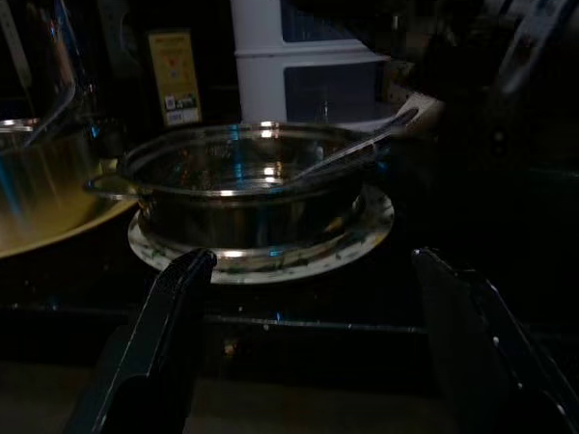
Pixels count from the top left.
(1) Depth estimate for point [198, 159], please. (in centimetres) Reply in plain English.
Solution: The camera is separated from point [198, 159] by 31.8 cm.
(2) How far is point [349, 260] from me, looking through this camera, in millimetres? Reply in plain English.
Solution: Point [349, 260] appears at a camera distance of 240 mm.
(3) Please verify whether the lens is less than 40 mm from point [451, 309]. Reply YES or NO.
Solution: NO
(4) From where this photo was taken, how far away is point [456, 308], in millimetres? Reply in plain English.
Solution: Point [456, 308] lies at roughly 82 mm from the camera.
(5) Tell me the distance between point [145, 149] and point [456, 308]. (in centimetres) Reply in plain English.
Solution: As the crow flies, point [145, 149] to point [456, 308] is 26.8 cm.
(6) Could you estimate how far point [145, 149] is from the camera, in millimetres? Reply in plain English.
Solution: Measured from the camera, point [145, 149] is 297 mm away.
